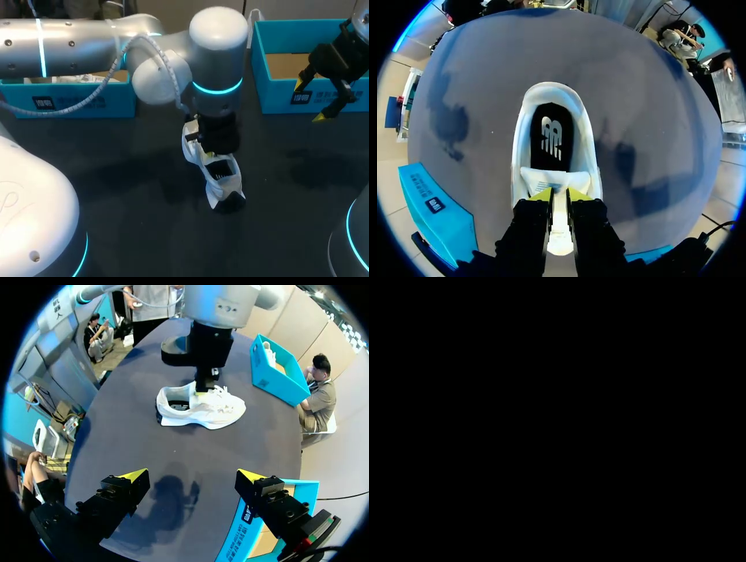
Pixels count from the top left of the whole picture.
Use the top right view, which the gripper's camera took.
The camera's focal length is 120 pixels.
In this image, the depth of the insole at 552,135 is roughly 166 mm.
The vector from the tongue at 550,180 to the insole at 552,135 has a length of 70 mm.
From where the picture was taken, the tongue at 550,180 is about 113 mm away.
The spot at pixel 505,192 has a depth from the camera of 215 mm.
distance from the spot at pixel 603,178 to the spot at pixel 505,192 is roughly 194 mm
